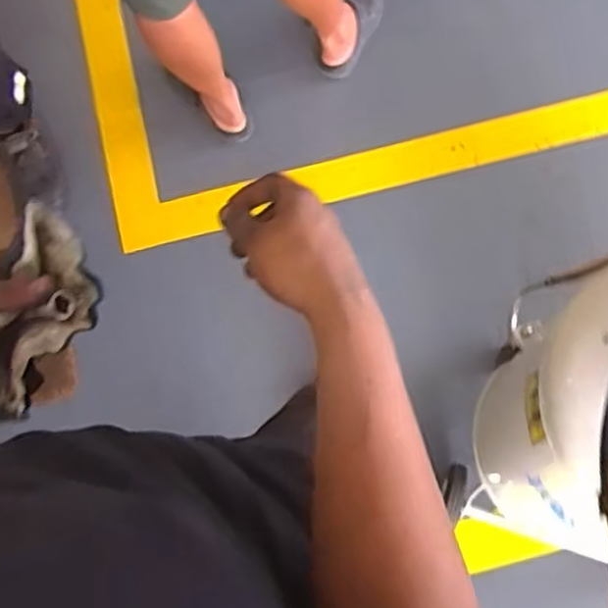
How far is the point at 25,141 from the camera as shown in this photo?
1.528m

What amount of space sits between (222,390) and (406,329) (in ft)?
1.669

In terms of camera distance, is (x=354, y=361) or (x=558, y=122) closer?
(x=354, y=361)

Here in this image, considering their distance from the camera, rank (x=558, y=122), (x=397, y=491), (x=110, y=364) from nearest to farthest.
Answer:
1. (x=397, y=491)
2. (x=110, y=364)
3. (x=558, y=122)

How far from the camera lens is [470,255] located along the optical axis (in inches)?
64.30

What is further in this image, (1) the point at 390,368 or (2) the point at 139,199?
(2) the point at 139,199

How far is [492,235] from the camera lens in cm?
162.1

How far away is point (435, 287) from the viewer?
1649 mm

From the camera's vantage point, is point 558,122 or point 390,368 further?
point 558,122

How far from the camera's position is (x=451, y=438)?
1.376 m

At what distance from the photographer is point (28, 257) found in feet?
1.752

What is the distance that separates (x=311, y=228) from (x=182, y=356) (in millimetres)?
933

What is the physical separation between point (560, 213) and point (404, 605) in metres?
1.371

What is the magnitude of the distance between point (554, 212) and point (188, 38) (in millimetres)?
875

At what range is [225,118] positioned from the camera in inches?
60.76

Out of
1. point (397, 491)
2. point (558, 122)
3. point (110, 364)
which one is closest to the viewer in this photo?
point (397, 491)

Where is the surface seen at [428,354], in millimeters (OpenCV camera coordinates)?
(287, 116, 1598)

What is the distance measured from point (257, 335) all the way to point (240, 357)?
52mm

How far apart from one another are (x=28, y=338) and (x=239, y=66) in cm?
120.5

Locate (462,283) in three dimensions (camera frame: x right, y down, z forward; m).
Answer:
(0.373, -0.047, 1.625)

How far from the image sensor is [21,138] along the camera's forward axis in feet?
4.996

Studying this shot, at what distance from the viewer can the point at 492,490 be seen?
132.8cm

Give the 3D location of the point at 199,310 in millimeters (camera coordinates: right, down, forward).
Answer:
(-200, 13, 1365)
